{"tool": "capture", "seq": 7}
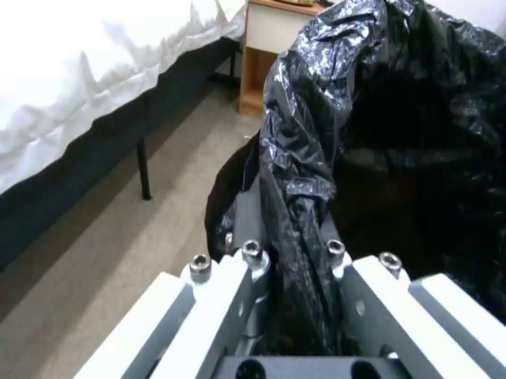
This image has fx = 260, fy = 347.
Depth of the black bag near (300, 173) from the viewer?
Somewhere near 10.8 cm.
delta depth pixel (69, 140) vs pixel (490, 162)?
Roughly 30.0 cm.
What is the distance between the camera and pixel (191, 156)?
Roughly 110.0 cm.
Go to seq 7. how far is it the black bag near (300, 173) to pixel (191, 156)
I get 103.6 cm.
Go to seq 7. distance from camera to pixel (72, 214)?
It's 79.6 cm away.
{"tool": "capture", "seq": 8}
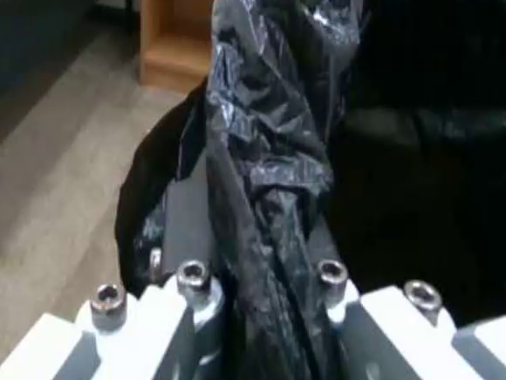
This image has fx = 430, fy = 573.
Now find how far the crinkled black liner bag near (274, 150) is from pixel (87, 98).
Roughly 113.5 cm in a straight line.
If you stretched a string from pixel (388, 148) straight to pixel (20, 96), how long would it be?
113.0 cm or so.
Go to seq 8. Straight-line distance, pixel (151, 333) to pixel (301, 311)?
That's roughly 3.2 cm.
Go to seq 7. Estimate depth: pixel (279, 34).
I'd say 120.7 cm.
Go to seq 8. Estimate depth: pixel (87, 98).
Around 113.0 cm.
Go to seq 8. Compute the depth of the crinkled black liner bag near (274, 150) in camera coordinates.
Close to 11.0 cm.
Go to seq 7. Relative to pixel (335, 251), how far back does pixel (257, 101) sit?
About 130.9 cm.
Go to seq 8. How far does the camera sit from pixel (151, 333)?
8.0 cm.
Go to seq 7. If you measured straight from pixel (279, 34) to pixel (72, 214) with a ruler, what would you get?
100.2 cm or so.
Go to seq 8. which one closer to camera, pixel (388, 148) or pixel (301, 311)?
That would be pixel (301, 311).
